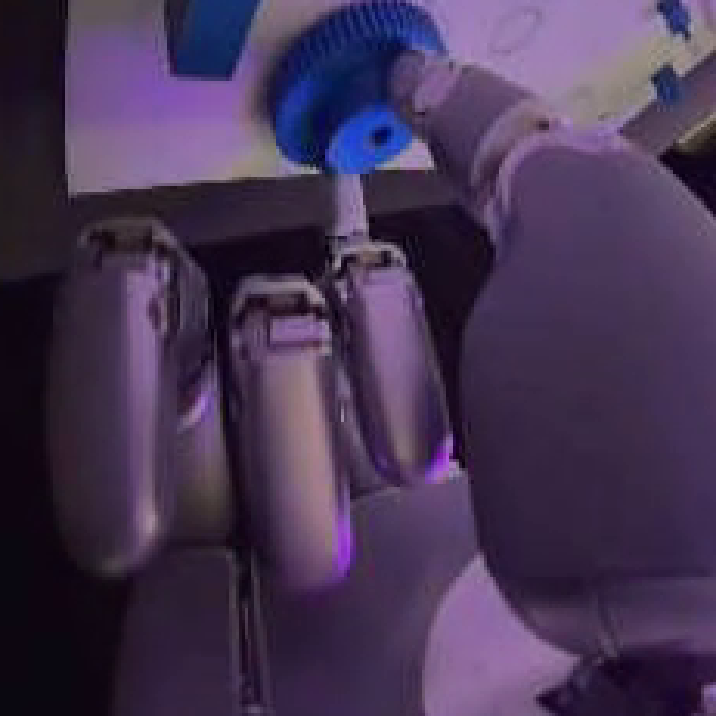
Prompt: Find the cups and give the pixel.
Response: not in frame

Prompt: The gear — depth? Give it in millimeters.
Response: 115

